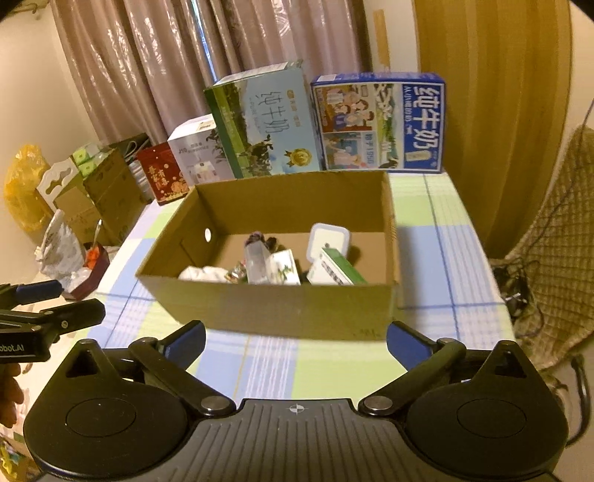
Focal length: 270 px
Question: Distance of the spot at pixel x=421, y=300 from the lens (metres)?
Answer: roughly 0.380 m

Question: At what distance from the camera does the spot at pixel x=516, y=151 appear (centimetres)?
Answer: roughly 57.6 cm

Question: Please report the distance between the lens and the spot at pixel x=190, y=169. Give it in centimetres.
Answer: roughly 63.1 cm

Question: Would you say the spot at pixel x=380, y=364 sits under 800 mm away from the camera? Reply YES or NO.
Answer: YES

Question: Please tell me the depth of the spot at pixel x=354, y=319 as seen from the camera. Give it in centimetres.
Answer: roughly 31.3 cm

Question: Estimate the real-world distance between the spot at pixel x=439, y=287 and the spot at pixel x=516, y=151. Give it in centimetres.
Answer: roughly 58.2 cm

